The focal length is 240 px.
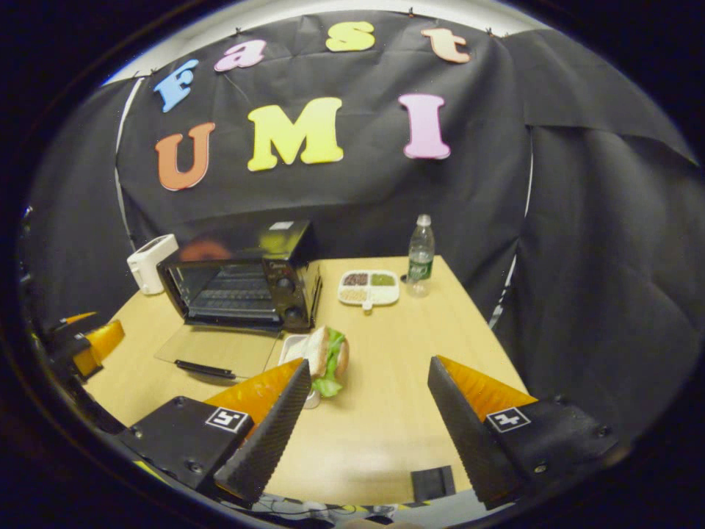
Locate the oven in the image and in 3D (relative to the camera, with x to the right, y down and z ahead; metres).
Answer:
(242, 283), at (-0.316, 0.059, 0.628)

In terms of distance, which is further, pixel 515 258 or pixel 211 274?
pixel 515 258

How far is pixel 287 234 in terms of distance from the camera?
0.51 m

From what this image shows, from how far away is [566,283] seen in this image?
1.637 ft

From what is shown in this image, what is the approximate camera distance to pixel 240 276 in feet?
2.14

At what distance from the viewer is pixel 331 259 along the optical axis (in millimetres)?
816

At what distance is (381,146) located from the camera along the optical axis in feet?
2.24

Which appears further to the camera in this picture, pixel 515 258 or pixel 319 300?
pixel 515 258

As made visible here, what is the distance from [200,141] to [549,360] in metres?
1.55

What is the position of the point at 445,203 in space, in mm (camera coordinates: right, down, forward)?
(317, -242, 746)

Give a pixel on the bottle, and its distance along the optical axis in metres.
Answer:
(420, 256), 0.523 metres

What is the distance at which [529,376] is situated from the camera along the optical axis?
0.60 metres

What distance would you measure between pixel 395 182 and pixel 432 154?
0.17 m

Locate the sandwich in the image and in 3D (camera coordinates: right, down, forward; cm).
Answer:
(328, 355), at (-3.5, 14.4, 31.0)

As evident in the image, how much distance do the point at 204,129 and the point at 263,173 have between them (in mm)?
363

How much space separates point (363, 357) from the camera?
0.41 m

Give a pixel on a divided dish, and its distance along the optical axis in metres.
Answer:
[369,287], 0.614 metres

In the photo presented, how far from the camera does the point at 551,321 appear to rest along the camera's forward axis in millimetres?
550

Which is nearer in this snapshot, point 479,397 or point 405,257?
point 479,397

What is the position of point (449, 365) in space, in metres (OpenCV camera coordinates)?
(0.056, 0.068, 0.119)

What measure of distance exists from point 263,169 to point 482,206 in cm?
79.9
